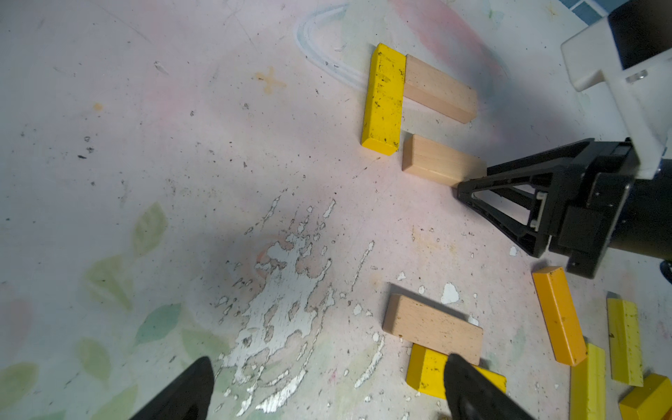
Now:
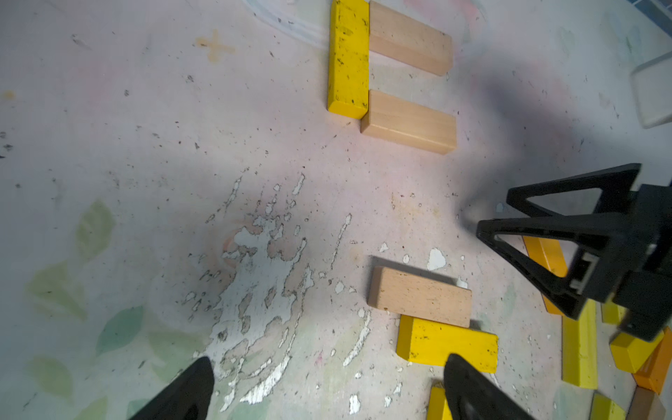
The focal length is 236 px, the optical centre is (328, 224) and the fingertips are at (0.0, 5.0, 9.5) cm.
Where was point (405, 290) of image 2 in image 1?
[420, 320]
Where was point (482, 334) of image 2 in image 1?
[490, 374]
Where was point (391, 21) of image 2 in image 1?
[424, 73]
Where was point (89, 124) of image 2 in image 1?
[158, 137]
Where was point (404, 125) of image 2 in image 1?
[430, 163]
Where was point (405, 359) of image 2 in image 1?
[414, 389]
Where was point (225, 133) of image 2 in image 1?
[270, 156]
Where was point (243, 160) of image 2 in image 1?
[283, 182]
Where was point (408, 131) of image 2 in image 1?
[433, 169]
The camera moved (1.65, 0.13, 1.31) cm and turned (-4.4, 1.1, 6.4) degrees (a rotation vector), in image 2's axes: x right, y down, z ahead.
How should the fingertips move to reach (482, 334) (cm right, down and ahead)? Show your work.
Same point in image 1: (490, 374)
Lens distortion: small
With the camera's turn undone = (490, 374) rotated by (4.4, -1.1, -6.4) degrees = (491, 331)
Parallax in x = 491 - 482 = 9 px, too small to triangulate
Depth: about 19.7 cm
Right of the camera: about 12.9 cm
Down from the camera: about 8.6 cm
Offset = (right, down, depth) - fingertips = (12.9, 8.6, 19.7) - (0.0, 5.0, 9.5) = (12.9, 3.6, 10.2) cm
Would the fingertips close on that exact spot? no
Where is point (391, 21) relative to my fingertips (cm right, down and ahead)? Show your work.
Same point in image 1: (424, 73)
Lens distortion: small, but non-square pixels can throw off triangulation
Depth: about 20.2 cm
Right of the camera: about 5.4 cm
Down from the camera: about -16.3 cm
Offset = (right, down, depth) - fingertips = (5.4, -16.3, 20.2) - (0.0, 5.0, 9.5) = (5.4, -21.3, 10.7) cm
Would the fingertips close on that exact spot? no
